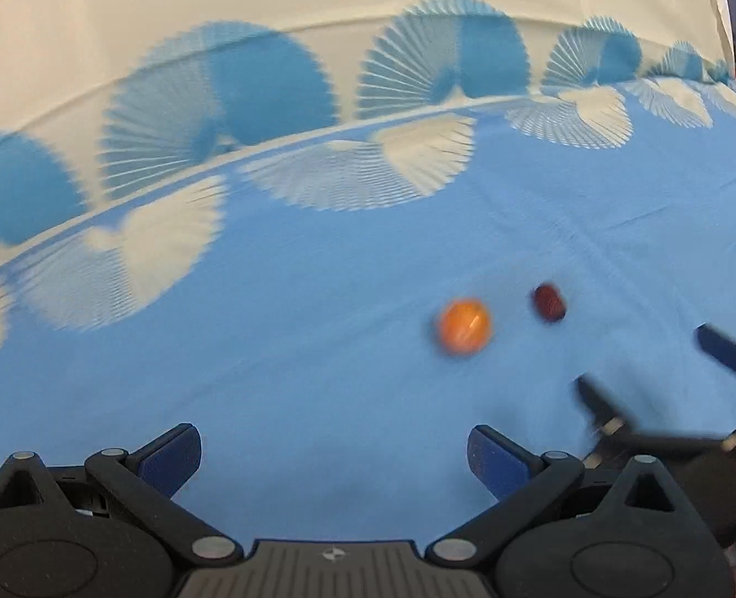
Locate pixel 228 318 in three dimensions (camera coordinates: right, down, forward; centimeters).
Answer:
(-11.5, 1.5, 32.7)

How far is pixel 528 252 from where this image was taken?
34.4cm

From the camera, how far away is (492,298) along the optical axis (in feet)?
1.045

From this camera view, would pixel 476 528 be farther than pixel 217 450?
No

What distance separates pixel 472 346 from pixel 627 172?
12.99 inches

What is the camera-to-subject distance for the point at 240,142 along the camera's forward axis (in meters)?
0.425

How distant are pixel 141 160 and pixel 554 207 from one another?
437mm

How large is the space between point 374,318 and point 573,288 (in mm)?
170

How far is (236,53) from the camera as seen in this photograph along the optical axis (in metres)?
0.363

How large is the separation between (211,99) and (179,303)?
22.4 cm

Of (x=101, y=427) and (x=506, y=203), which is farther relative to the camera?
(x=506, y=203)

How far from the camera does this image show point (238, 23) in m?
0.343

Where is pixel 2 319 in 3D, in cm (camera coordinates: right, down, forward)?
(-43.5, 1.5, 34.6)

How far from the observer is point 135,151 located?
37.4 centimetres

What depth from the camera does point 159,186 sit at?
1.349 ft

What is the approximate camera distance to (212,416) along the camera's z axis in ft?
0.901

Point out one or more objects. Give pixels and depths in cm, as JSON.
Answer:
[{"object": "orange fruit", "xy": [464, 325], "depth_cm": 27.7}, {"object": "blue bedsheet", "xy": [293, 347], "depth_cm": 30.6}, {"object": "dark red fruit", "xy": [548, 303], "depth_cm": 30.1}]

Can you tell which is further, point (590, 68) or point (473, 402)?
point (590, 68)
